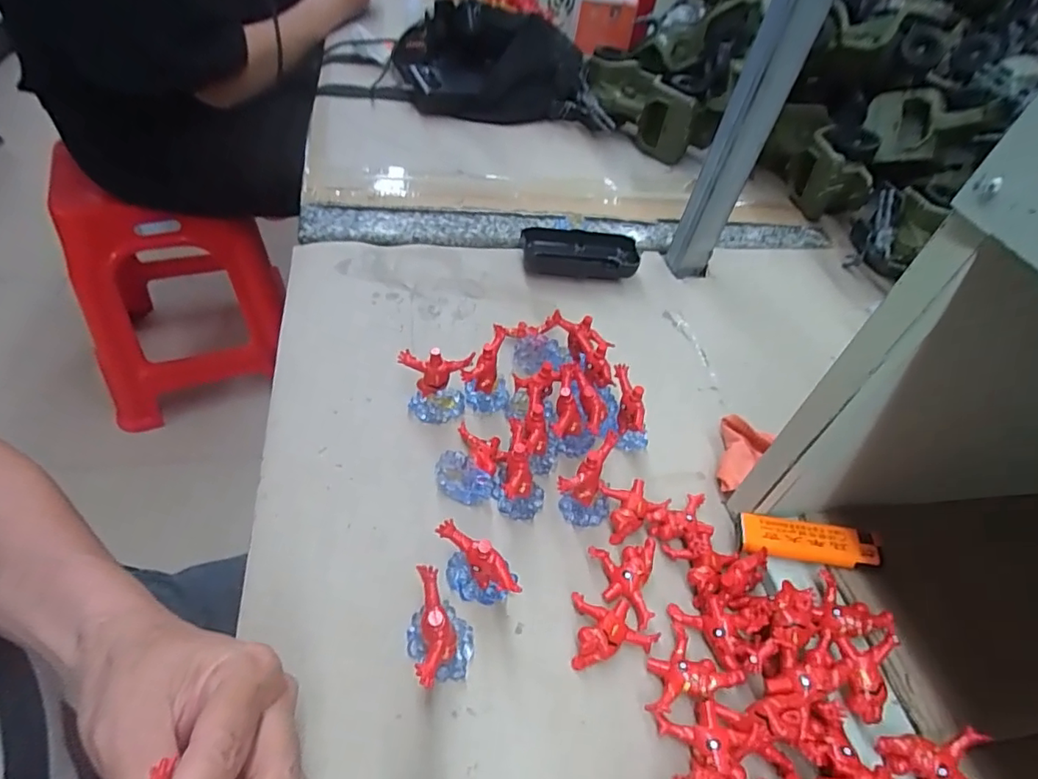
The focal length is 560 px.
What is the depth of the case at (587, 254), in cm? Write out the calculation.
Opposite edges: (522, 251), (639, 257)
Actual span ≈ 11.0 cm
Span in pixels = √((639 - 522)² + (257 - 251)²) = 117 px
Depth = focal length · actual span / span in pixels = 560 · 11.0 / 117 = 52.6 cm
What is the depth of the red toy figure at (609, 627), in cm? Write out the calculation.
Opposite edges: (577, 634), (659, 634)
Actual span ≈ 4.4 cm
Span in pixels = 659 - 577 = 82 px
Depth = focal length · actual span / span in pixels = 560 · 4.4 / 82 = 30.0 cm
